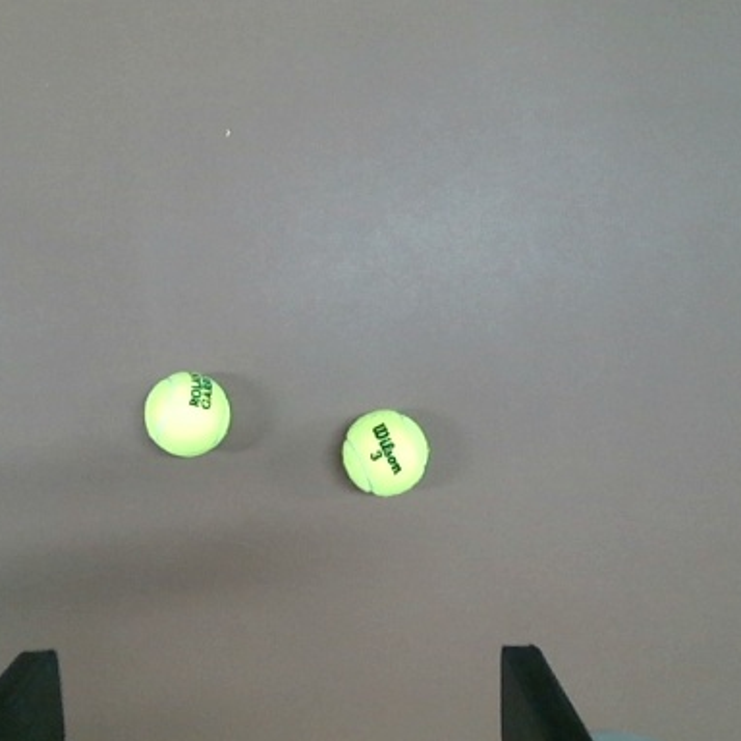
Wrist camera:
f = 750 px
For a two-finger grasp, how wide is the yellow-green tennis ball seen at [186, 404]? approx. 64 millimetres
